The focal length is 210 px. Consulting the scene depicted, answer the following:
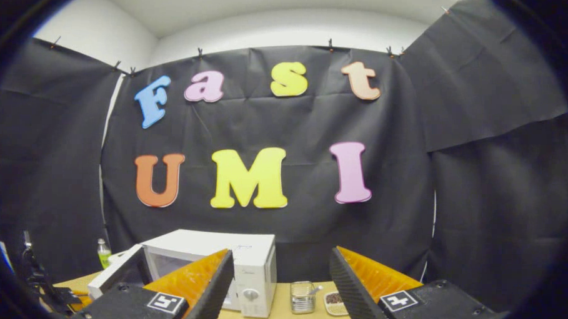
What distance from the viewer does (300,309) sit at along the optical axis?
447mm

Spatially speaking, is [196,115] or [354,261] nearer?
[354,261]

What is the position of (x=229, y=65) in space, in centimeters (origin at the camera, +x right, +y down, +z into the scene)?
(-30.3, -62.6, 101.7)

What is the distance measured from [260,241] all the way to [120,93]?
1.36 metres

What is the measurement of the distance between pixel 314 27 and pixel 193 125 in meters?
1.12

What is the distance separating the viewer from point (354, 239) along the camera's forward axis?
83.3cm

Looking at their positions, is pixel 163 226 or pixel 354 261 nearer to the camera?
pixel 354 261

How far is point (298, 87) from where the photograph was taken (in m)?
0.99

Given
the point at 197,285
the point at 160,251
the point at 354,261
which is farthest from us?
the point at 160,251

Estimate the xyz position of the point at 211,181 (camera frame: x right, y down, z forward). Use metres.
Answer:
(-0.340, 0.117, 0.894)

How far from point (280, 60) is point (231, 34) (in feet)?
1.64

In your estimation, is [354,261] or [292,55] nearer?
[354,261]

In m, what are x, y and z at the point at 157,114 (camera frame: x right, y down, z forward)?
(-0.710, -0.304, 0.950)

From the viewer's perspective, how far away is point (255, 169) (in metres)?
0.91

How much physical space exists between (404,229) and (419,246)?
173mm

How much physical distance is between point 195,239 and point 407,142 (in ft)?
3.58

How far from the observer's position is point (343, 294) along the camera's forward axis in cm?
9.6

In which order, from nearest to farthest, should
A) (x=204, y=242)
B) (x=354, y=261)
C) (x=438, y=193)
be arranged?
(x=354, y=261) < (x=204, y=242) < (x=438, y=193)

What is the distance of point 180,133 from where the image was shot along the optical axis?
940 mm

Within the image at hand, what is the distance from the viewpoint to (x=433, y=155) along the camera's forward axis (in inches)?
33.06

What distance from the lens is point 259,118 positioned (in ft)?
3.17

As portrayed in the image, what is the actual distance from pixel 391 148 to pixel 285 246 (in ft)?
2.46

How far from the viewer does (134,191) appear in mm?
854
